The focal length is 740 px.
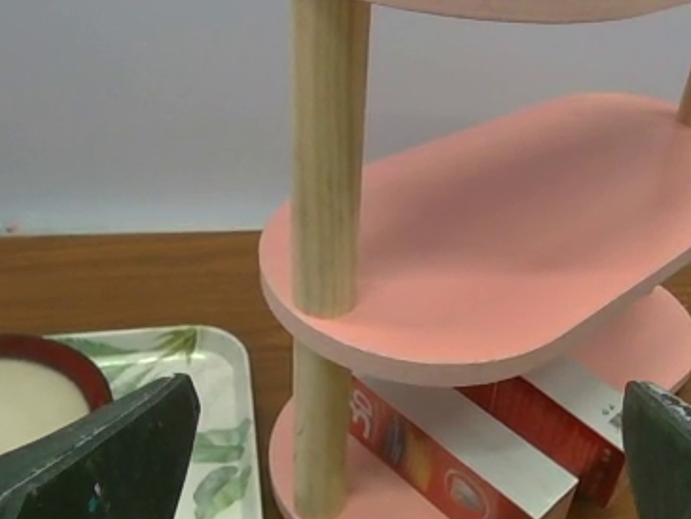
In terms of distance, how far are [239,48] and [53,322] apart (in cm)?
28.4

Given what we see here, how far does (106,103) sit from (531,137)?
0.399 metres

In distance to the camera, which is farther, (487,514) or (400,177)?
(400,177)

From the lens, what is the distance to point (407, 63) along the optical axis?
70.5 centimetres

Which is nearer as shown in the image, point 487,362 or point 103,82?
point 487,362

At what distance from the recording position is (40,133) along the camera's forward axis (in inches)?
28.20

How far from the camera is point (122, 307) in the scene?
0.649 metres

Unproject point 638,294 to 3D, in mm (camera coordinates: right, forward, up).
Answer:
(159, 382, -19)

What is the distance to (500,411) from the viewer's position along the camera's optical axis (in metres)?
0.483

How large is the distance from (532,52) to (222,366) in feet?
1.366

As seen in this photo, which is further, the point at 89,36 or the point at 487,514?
the point at 89,36

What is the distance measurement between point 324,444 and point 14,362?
0.922 feet

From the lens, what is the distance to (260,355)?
0.605 metres

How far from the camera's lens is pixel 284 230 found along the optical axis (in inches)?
15.72

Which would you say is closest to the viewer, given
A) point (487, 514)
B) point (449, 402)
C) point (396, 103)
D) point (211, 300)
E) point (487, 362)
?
point (487, 362)

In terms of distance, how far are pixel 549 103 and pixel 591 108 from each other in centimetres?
3.3

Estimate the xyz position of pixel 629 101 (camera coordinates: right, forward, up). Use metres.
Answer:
(0.227, 0.568, 0.127)

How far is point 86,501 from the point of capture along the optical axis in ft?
0.350

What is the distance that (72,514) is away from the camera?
0.338 ft

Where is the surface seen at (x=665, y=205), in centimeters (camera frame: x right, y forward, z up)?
(20.0, 44.0, 3.4)

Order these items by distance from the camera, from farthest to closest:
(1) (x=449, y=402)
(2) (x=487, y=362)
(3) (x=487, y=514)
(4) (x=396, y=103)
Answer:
1. (4) (x=396, y=103)
2. (1) (x=449, y=402)
3. (3) (x=487, y=514)
4. (2) (x=487, y=362)

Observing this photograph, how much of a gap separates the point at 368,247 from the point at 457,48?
1.229 feet

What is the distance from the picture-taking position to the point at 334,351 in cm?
34.2
